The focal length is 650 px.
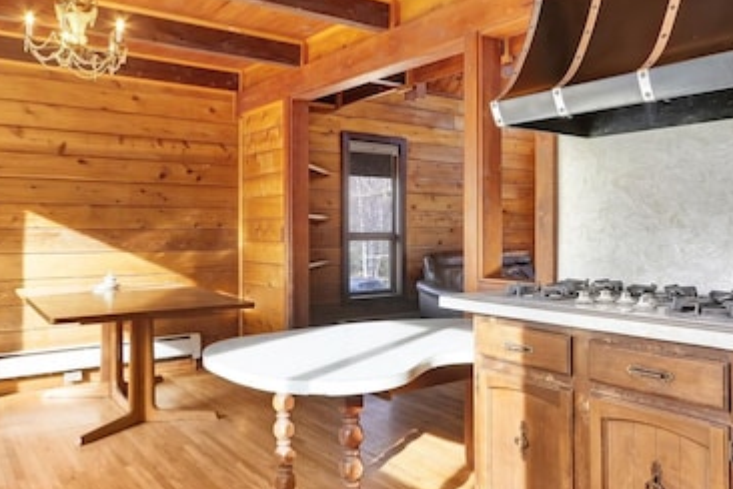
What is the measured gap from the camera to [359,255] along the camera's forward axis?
6.24 meters

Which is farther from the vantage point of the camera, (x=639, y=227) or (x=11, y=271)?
(x=11, y=271)

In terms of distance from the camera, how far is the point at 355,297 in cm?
611

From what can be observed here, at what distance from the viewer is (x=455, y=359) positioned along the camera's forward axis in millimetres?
2343

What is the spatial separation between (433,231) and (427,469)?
3627 mm

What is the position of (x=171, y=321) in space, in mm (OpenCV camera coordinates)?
(-1562, 619, 5450)

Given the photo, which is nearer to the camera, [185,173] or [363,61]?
[363,61]

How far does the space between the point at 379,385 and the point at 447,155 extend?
4893 mm

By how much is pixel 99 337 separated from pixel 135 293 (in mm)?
890

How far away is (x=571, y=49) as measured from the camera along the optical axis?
90.4 inches

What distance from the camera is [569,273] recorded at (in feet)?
9.23

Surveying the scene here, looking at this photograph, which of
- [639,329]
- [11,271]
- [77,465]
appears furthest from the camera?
[11,271]

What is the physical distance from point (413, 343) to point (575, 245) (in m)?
0.85

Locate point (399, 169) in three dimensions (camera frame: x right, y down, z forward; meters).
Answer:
(0.34, -0.75, 6.41)

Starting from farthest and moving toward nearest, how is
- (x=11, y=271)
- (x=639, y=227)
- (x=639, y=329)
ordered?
(x=11, y=271)
(x=639, y=227)
(x=639, y=329)

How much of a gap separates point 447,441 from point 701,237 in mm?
1898

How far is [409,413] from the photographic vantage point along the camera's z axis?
4.17 m

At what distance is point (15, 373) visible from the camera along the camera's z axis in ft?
16.1

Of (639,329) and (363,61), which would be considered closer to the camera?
(639,329)

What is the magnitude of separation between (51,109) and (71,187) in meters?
0.59

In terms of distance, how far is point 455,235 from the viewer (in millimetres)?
6703

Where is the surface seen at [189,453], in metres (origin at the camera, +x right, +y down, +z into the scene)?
(-0.91, 1.08, 3.51)

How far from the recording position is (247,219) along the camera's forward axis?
5728 mm
